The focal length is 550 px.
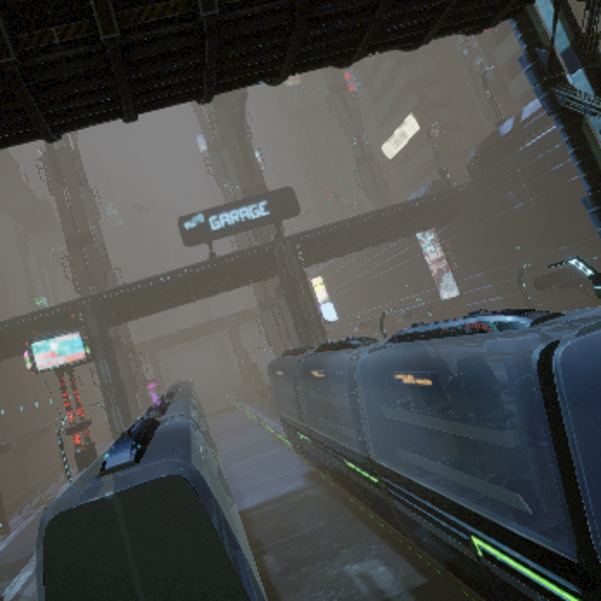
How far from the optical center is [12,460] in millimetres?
49679

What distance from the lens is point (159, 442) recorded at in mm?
14943

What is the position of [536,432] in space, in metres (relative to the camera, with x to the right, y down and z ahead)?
(3.48, 1.93, 9.04)

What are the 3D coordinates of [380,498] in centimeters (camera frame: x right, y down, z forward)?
(209, 534, 1616)

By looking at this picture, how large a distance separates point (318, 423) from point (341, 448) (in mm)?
4660

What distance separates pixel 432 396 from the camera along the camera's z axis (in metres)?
12.3

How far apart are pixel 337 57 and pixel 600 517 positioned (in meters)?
7.55

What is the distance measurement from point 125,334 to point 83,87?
49.6m

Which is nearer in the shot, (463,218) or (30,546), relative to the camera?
(30,546)

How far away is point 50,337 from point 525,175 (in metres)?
27.3

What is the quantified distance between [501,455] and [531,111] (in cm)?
2510

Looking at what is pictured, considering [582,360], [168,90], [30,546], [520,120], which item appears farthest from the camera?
[520,120]

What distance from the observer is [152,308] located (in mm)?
35254

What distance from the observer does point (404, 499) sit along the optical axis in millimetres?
13972

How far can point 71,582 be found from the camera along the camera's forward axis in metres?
7.09

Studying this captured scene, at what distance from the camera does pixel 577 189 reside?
97.5ft

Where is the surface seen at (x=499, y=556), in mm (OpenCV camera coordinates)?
(3168, 4113, 9929)

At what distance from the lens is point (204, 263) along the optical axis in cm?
3598

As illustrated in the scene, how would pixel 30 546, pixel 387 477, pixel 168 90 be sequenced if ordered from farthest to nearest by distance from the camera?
1. pixel 30 546
2. pixel 387 477
3. pixel 168 90

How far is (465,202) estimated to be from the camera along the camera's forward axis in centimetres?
3953

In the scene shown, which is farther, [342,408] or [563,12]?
[342,408]

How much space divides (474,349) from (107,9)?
1701 inches

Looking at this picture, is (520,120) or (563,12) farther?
(520,120)
